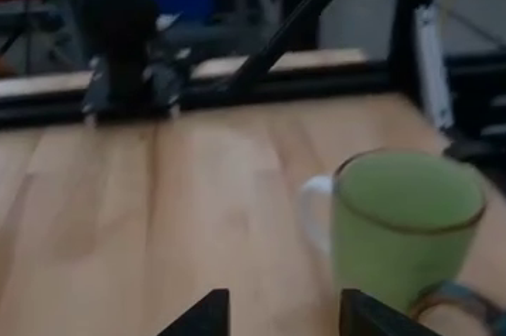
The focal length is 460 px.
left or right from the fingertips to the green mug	Right
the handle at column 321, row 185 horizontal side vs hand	Right
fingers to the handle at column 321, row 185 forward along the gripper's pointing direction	20 cm
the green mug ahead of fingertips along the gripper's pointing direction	20 cm
